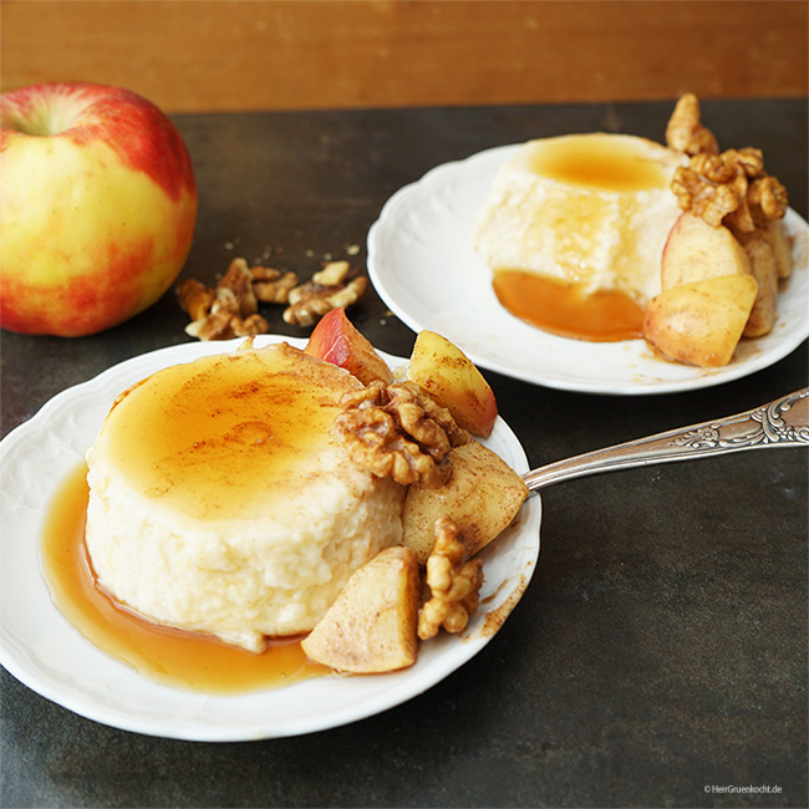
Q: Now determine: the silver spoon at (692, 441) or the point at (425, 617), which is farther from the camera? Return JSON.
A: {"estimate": "silver spoon at (692, 441)"}
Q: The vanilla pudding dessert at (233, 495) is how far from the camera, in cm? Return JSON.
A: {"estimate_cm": 34.2}
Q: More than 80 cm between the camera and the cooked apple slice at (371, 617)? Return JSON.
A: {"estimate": false}
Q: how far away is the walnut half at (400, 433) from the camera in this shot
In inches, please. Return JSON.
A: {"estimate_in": 13.8}
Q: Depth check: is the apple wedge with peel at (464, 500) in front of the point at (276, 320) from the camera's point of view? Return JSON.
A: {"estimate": true}
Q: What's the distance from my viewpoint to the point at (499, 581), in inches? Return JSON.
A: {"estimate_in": 13.7}
